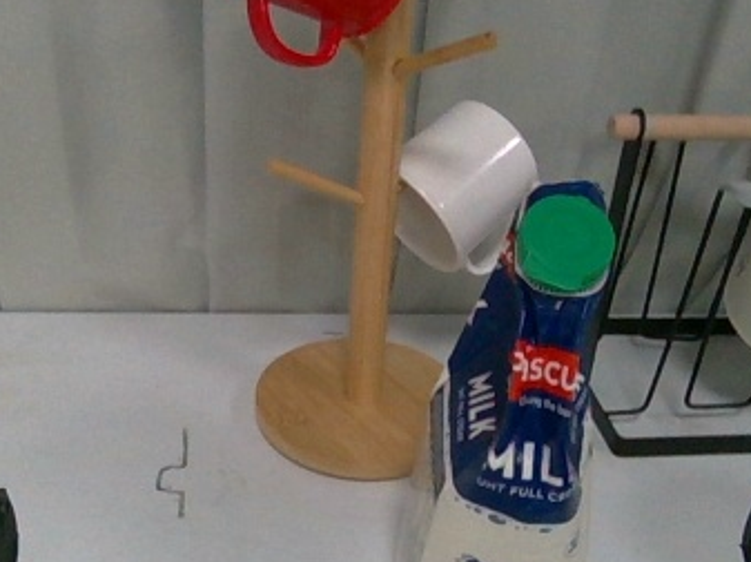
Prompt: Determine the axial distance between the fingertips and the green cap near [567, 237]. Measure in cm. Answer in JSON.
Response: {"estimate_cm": 17.1}

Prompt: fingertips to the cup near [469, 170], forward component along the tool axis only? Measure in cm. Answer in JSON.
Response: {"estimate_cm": 34.5}

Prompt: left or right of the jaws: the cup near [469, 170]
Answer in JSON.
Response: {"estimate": "right"}

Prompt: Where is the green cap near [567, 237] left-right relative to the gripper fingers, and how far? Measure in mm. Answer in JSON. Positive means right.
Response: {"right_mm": 79}

